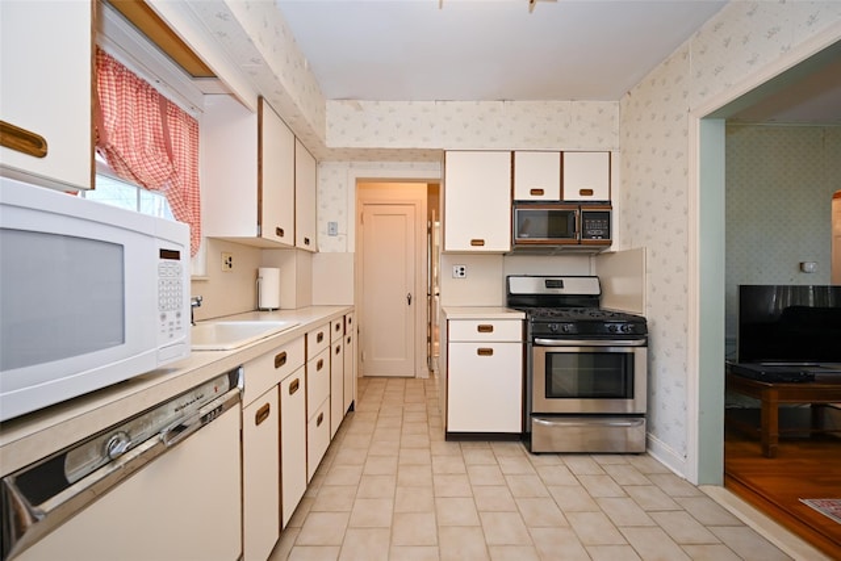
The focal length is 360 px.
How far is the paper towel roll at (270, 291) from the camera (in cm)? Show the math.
Edge pixels: (268, 267), (268, 310)
Real size ≈ 29.5 cm
Size in pixels = 310 - 267 = 43 px
Depth = focal length × real size / size in pixels = 360 × 29.5 / 43 = 247.0 cm
